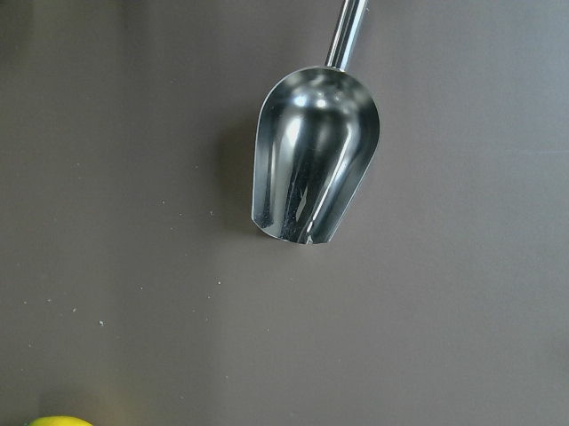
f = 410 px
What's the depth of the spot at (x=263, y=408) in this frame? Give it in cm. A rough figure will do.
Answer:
around 38 cm
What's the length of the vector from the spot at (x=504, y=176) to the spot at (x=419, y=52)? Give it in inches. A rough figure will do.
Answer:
around 5 in
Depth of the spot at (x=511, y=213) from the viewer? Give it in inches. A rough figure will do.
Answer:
around 15 in
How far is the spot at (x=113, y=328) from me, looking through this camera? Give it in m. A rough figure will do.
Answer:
around 0.38 m
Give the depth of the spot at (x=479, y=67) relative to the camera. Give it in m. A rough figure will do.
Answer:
around 0.37 m
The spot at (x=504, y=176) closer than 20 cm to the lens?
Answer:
no
